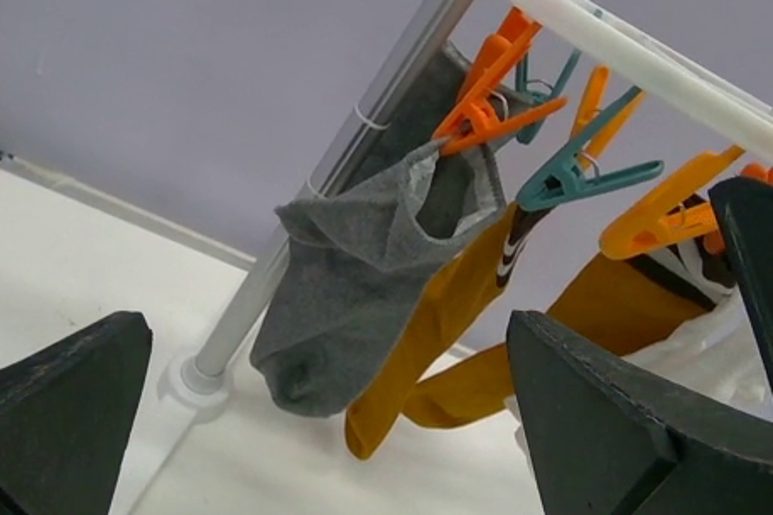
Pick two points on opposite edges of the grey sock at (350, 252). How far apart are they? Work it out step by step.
Real size ≈ 8.9 cm
Endpoints: (289, 204), (416, 303)
Size in pixels = √((416 - 289)² + (303 - 204)²) = 161 px
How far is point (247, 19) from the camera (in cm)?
55.1
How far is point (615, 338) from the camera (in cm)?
43.8
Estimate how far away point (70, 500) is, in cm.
11.0
